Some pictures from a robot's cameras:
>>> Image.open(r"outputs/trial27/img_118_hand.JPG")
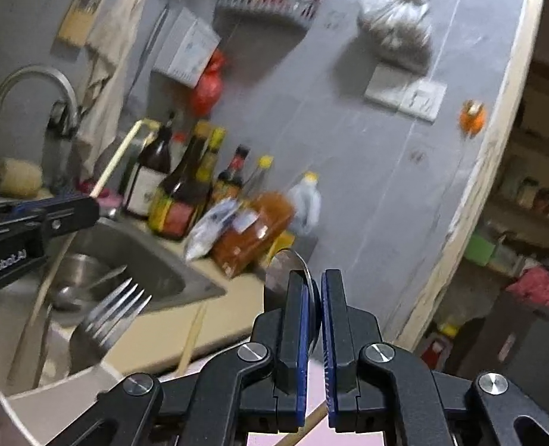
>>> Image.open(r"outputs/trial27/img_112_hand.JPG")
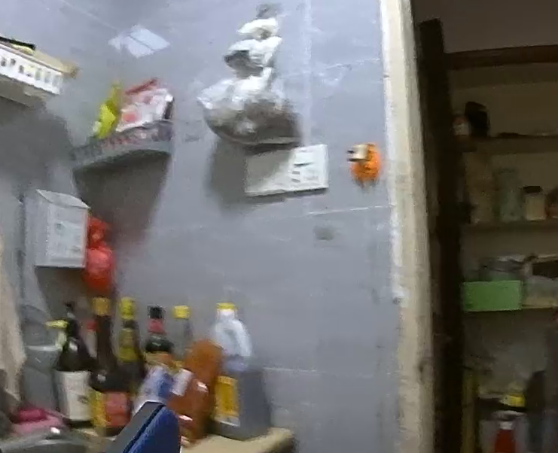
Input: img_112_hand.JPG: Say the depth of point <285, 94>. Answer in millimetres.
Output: 931 mm.
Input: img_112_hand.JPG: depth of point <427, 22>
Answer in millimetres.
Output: 1691 mm.
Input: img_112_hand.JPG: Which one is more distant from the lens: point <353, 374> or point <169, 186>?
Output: Point <169, 186>.
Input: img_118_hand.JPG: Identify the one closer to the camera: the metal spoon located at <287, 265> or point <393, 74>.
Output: The metal spoon located at <287, 265>.
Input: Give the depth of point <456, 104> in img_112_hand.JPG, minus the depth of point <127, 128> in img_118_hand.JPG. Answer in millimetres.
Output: 1222 mm.
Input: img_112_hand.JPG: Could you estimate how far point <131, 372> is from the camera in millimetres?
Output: 882 mm.
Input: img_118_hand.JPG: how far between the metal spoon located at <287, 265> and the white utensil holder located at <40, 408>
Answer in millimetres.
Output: 164 mm.
